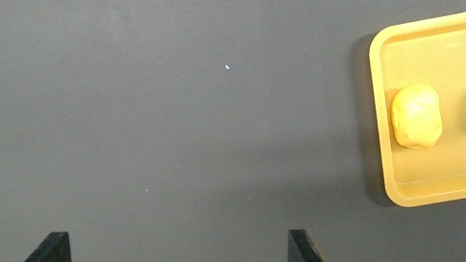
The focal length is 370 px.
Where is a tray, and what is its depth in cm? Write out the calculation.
Pixel: (453, 53)
Endpoints: (437, 18), (458, 198)
Size in the image = sqrt((458 - 437)^2 + (198 - 18)^2) = 181 px
Actual size ≈ 26.4 cm
Depth = focal length * actual size / size in the image = 370 * 26.4 / 181 = 54.0 cm
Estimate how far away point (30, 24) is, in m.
0.55
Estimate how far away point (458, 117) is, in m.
0.55
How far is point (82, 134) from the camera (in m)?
0.57
